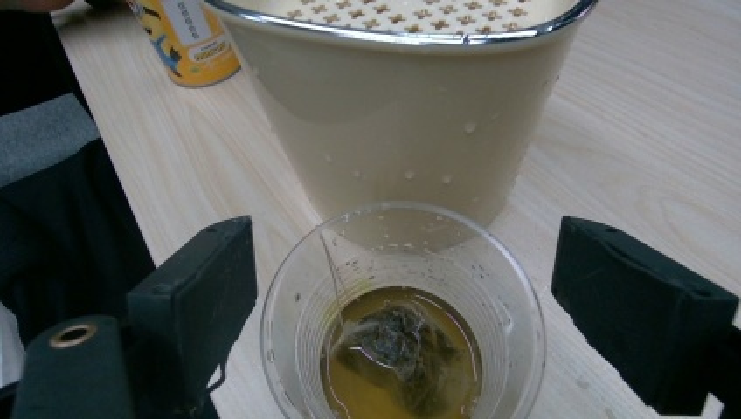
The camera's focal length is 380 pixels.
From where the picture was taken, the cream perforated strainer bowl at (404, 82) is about 11.4 cm away.
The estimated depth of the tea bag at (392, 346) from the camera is 13.9 cm.
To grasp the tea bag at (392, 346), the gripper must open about 3.7 cm.
